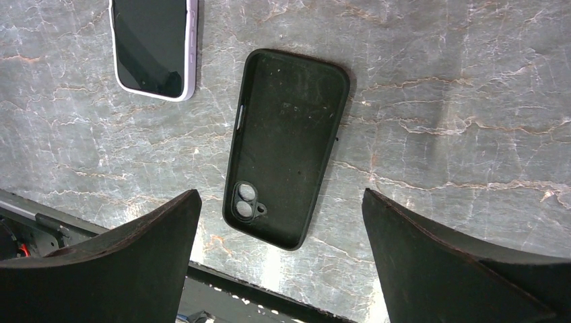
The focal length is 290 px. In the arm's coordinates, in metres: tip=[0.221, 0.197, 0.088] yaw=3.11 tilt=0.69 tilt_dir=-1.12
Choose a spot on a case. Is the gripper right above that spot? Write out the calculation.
Case: pixel (285, 149)
Going straight down, the gripper lands at: (317, 158)
Offset right in the image ≈ -0.025 m
Offset up in the image ≈ 0.005 m
Image right, in the arm's axes = (cos(yaw), sin(yaw)) = (cos(3.11), sin(3.11)) = (-1.000, 0.032)
Image up, in the arm's axes = (-sin(yaw), cos(yaw)) = (-0.032, -1.000)
Move = offset right × image right + offset up × image up = -0.025 × (-1.000, 0.032) + 0.005 × (-0.032, -1.000) = (0.025, -0.006) m
Target = tip + move = (0.221, 0.197) + (0.025, -0.006) = (0.246, 0.191) m
Length of the move = √(0.025² + (-0.006)²) = 0.026 m
Lined up (within 0.02 m)? 0.026 ≥ 0.02, so no
